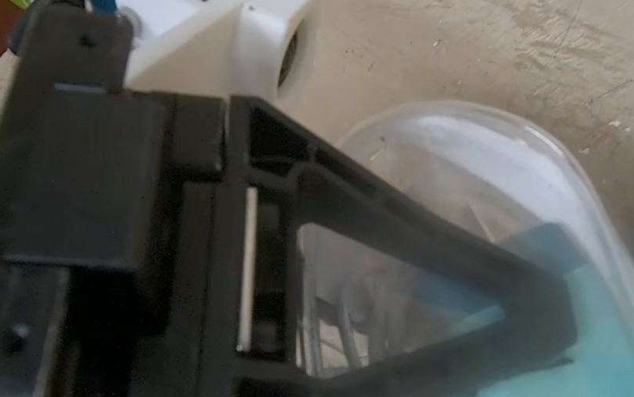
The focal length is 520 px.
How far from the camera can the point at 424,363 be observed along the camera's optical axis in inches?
3.65

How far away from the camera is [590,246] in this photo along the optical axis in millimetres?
117

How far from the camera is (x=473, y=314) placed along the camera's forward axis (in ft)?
0.37

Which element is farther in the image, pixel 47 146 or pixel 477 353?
pixel 477 353

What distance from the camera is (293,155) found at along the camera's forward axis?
0.11 meters

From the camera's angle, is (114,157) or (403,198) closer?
(114,157)

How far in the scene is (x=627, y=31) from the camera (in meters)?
0.29

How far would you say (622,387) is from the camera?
0.10 meters

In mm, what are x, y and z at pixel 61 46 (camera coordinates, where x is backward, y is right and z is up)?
(-85, -37, 20)

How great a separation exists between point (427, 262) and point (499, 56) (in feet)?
0.77

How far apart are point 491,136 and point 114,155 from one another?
9.0 centimetres

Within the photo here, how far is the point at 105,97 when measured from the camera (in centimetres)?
8.1

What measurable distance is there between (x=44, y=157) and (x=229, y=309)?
0.03 m

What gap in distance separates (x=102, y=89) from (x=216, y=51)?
0.222 ft

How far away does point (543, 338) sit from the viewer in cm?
10.4

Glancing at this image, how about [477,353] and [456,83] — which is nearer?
[477,353]

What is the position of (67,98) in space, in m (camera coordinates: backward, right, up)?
(-0.080, -0.034, 0.012)
